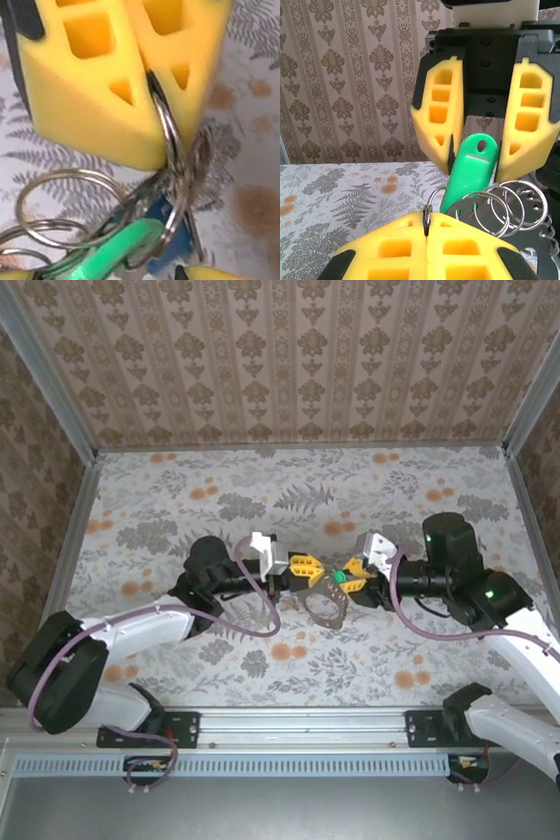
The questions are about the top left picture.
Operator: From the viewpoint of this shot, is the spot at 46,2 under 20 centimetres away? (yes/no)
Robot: yes
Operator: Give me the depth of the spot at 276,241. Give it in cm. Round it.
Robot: 39 centimetres
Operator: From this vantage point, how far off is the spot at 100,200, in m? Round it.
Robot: 0.40 metres
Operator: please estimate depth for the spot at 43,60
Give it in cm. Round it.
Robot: 11 centimetres
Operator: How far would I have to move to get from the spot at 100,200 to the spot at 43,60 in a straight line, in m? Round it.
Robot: 0.29 metres
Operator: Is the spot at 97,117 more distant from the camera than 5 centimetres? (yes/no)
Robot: yes
